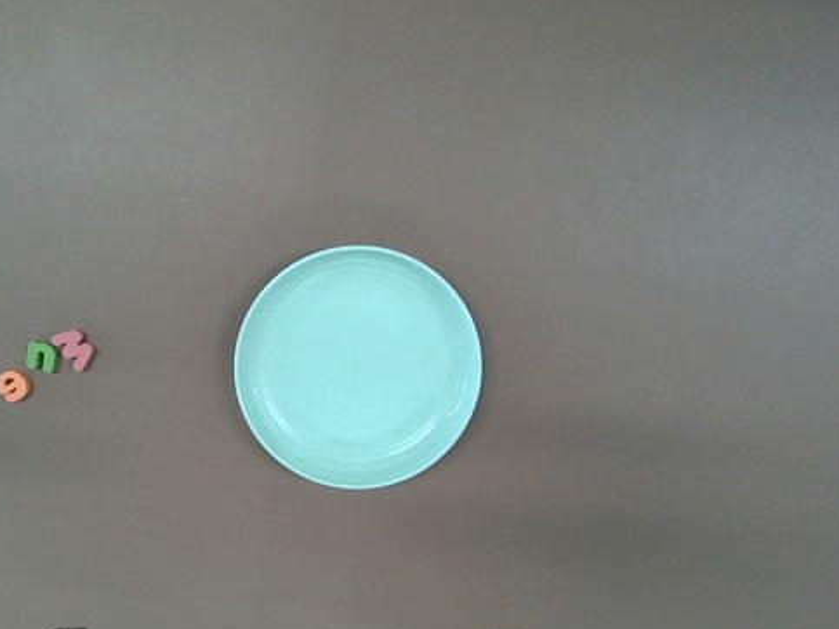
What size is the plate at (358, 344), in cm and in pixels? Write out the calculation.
True span: about 19.6 cm
Edges: (235, 366), (480, 366)
Span in the image = 480 - 235 = 245 px
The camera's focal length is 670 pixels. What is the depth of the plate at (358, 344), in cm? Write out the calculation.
Distance from the camera = focal length * true span / span in the image = 670 * 19.6 / 245 = 53.6 cm
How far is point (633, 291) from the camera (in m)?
0.541
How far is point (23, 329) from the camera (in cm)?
56.3
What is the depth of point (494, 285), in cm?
54.3
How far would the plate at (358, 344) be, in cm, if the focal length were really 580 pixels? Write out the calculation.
Distance from the camera = focal length * true span / span in the image = 580 * 19.6 / 245 = 46.4 cm
